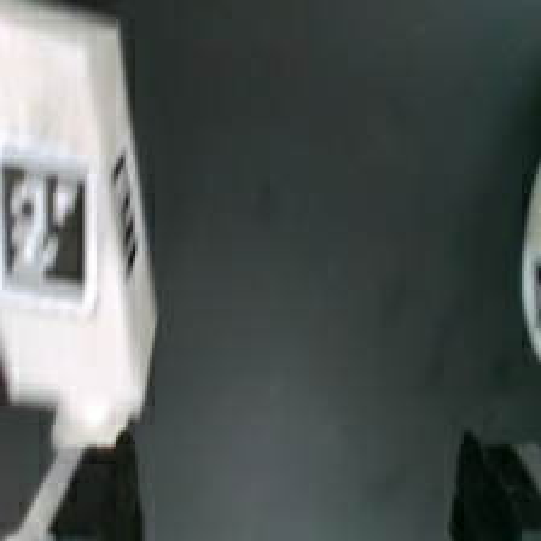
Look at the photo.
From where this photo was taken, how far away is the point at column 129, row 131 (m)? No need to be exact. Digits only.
0.13

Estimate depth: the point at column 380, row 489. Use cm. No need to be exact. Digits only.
18

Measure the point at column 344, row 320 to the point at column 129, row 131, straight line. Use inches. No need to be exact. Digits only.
4

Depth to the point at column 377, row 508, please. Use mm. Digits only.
185

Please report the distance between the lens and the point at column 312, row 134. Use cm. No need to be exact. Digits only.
14

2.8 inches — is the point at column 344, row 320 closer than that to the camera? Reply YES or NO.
NO.

